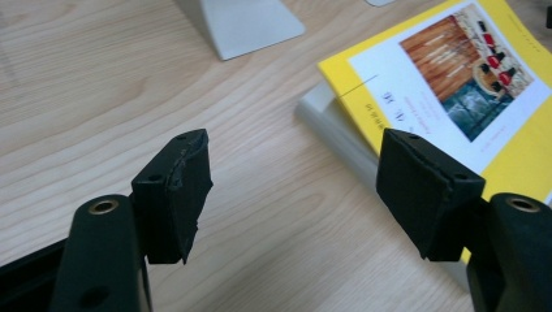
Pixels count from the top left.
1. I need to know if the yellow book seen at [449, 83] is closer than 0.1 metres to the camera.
No
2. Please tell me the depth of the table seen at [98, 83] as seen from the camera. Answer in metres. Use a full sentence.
The distance from the camera to the table seen at [98, 83] is 0.185 metres.
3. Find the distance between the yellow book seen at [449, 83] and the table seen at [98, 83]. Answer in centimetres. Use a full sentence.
A string stretched from the yellow book seen at [449, 83] to the table seen at [98, 83] would measure 23.8 centimetres.
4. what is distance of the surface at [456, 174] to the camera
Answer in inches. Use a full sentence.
The z-distance from the camera to the surface at [456, 174] is 2.9 inches.
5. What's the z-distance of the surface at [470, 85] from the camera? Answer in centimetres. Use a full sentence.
The distance from the camera to the surface at [470, 85] is 20.0 centimetres.
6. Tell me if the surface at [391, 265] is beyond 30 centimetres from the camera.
No
